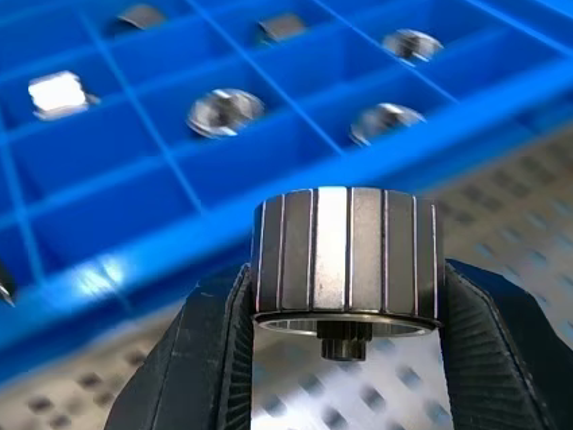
Along the optical axis, the surface at x=550, y=260 is offset behind the metal rollers seen at x=347, y=264 by one hundred twenty-one millimetres.
The surface at x=0, y=429 lies at roughly one hundred fifty millimetres from the camera.
Judging by eye, the surface at x=95, y=22 is two hundred ninety-six millimetres from the camera.
The surface at x=153, y=410 lies at roughly sixty-two millimetres from the camera.
